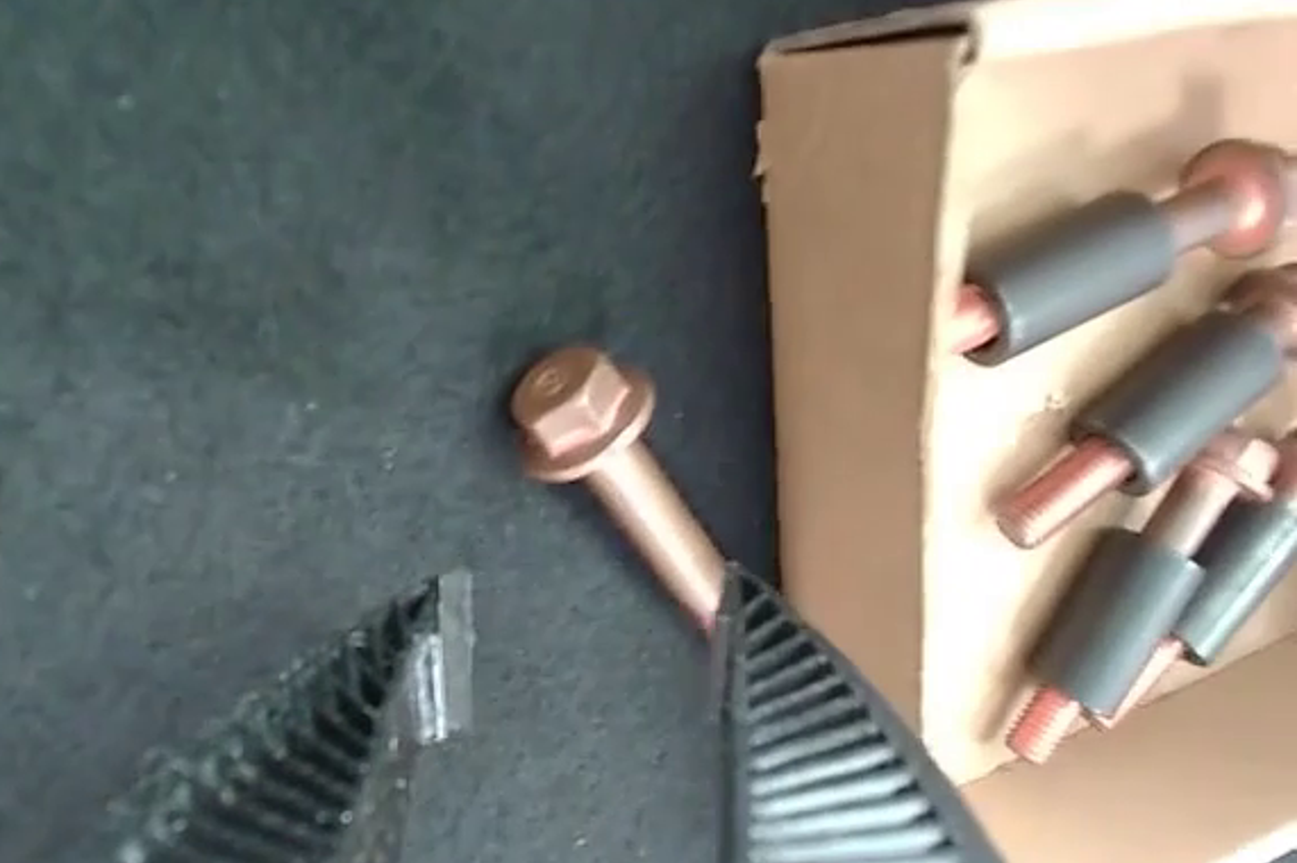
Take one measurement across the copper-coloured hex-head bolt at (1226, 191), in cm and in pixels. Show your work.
Real span: about 1.9 cm
Endpoints: (1217, 250), (1236, 138)
Span in pixels = sqrt((1236 - 1217)^2 + (250 - 138)^2) = 114 px
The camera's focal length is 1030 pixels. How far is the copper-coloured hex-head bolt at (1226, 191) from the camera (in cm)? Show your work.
Depth = focal length * real span / span in pixels = 1030 * 1.9 / 114 = 17.2 cm
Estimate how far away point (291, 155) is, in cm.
13.1
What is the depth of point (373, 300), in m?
0.140
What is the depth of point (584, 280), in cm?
14.9
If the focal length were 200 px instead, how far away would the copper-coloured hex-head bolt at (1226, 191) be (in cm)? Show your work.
Depth = focal length * real span / span in pixels = 200 * 1.9 / 114 = 3.3 cm
